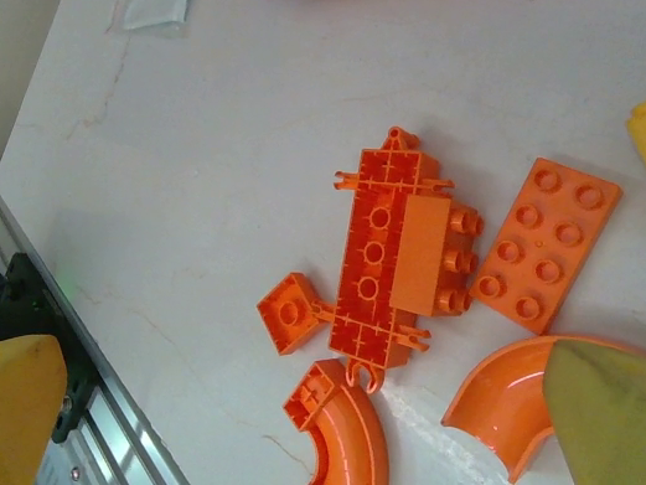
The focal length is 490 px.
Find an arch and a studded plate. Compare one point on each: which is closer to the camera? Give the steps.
Arch: pixel (336, 442), depth ≈ 22.5 cm
Studded plate: pixel (549, 243), depth ≈ 18.7 cm
Comparison: 18.7 < 22.5
Answer: studded plate
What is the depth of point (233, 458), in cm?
27.9
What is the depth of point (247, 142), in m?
0.320
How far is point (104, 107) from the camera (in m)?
0.452
